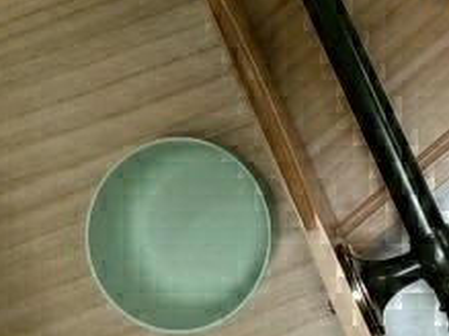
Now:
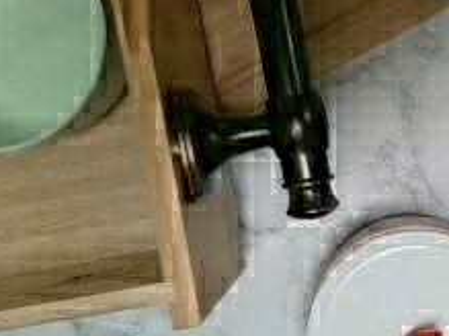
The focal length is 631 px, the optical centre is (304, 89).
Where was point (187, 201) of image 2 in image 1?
[373, 333]
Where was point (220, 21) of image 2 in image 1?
[331, 173]
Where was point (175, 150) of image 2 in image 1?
[355, 293]
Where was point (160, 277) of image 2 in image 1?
out of view
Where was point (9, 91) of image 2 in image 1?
[172, 270]
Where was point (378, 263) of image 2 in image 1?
out of view
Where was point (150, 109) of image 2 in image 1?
[332, 270]
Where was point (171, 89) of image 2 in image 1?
[335, 248]
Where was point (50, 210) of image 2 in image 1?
out of view
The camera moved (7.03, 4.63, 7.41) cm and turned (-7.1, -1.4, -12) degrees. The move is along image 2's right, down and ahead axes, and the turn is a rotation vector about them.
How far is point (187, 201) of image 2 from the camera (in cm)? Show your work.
In image 1: (373, 333)
Lens distortion: small
Without the rotation = (373, 333) rotated by (7.1, 1.4, 12) degrees = (343, 258)
Disparity in x = 343 − 187 = 156 px
Pixels from centre = 343 − 304 = 39 px
Depth = (focal length × move right − pixels from centre × move ahead) ÷ disparity = (631 × 7.03 − 39 × 7.41) ÷ 156 = (4435.93 − 288.99) ÷ 156 = 4146.94 ÷ 156 = 26.6 cm
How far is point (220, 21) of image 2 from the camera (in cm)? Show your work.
In image 1: (331, 173)
Lens distortion: small
Without the rotation = (331, 173) rotated by (7.1, 1.4, 12) degrees = (336, 100)
Disparity in x = 336 − 220 = 116 px
Pixels from centre = 336 − 304 = 32 px
Depth = (focal length × move right − pixels from centre × move ahead) ÷ disparity = (631 × 7.03 − 32 × 7.41) ÷ 116 = (4435.93 − 237.12) ÷ 116 = 4198.81 ÷ 116 = 36.2 cm
